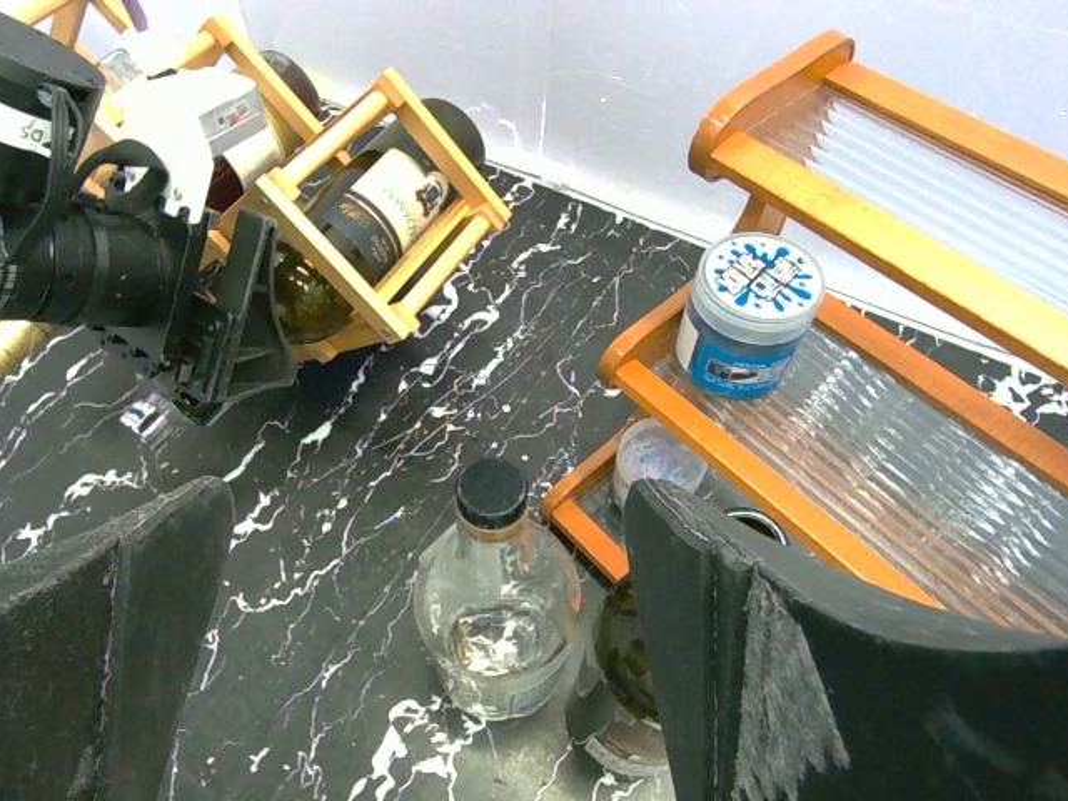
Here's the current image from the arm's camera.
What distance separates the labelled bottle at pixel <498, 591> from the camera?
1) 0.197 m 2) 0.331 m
2) 0.331 m

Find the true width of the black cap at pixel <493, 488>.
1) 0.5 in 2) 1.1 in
2) 1.1 in

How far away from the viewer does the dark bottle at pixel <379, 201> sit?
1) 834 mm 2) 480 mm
2) 480 mm

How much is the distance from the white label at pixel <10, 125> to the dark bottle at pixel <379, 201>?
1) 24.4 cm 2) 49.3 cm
1) 24.4 cm

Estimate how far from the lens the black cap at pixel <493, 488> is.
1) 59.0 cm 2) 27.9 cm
2) 27.9 cm

